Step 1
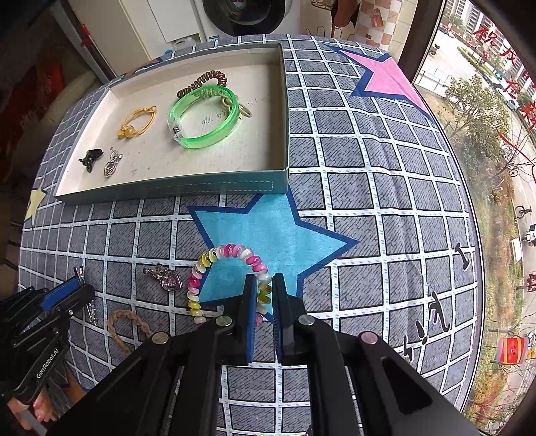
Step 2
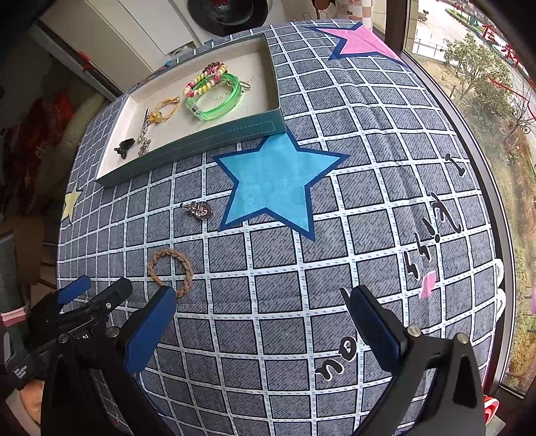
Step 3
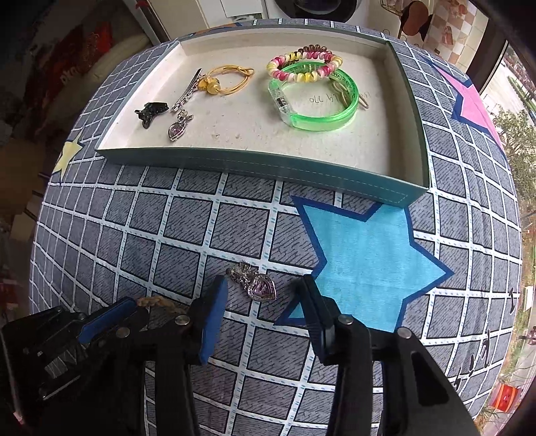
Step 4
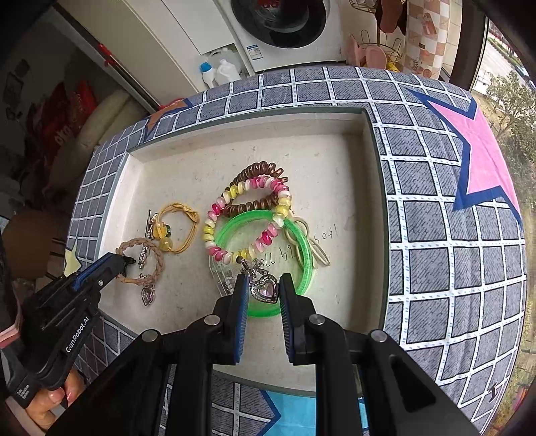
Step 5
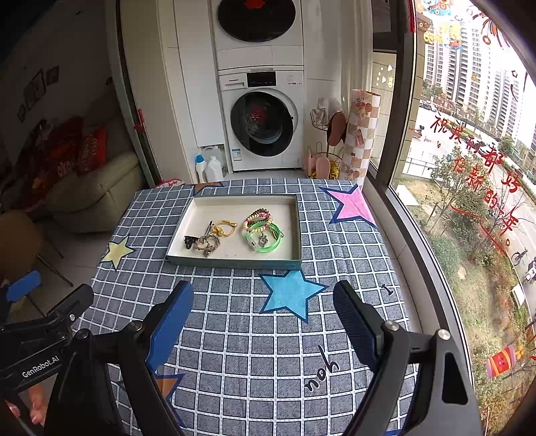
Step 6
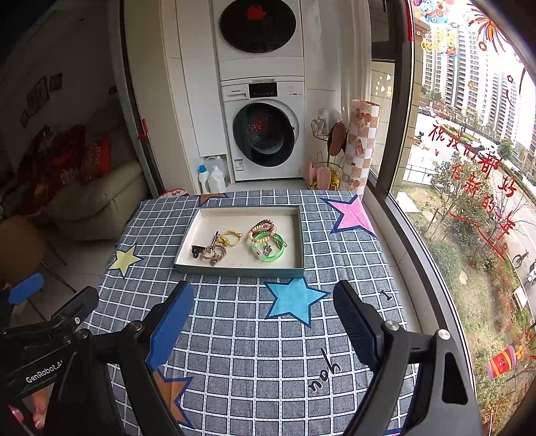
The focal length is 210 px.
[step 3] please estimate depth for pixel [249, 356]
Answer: 12.1 centimetres.
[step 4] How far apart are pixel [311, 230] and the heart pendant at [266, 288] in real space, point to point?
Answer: 5.6 centimetres.
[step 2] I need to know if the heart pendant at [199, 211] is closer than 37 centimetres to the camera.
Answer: Yep.
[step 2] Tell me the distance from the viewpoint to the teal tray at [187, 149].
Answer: 21.0 centimetres.
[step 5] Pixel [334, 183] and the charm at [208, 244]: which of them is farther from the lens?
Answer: Pixel [334, 183].
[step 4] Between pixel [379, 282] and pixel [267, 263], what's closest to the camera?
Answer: Pixel [379, 282].
